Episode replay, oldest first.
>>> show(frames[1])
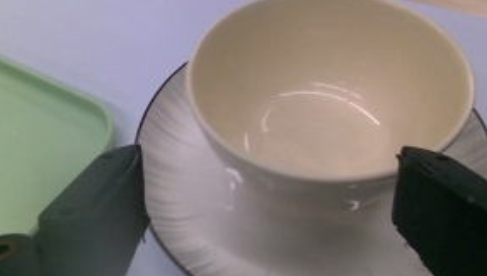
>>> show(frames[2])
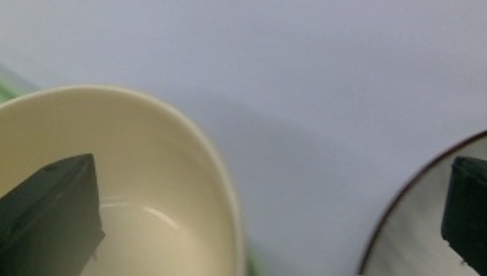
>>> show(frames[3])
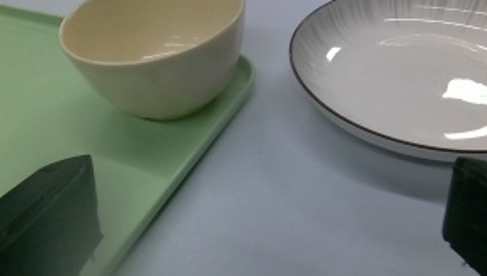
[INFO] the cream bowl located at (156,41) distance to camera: 11.6 inches
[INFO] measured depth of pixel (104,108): 10.8 inches
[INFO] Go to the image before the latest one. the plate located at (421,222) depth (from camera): 5.2 inches
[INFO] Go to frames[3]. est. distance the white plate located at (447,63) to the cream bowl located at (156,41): 8.6 inches
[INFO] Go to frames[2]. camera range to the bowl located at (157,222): 6.4 inches
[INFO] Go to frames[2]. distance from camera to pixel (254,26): 8.8 inches
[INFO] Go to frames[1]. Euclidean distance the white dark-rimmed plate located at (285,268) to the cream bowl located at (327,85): 4.1 inches
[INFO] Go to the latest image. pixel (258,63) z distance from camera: 11.7 inches
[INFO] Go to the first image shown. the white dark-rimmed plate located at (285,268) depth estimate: 6.9 inches
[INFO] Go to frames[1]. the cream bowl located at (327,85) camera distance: 8.4 inches
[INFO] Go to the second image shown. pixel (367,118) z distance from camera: 7.1 inches
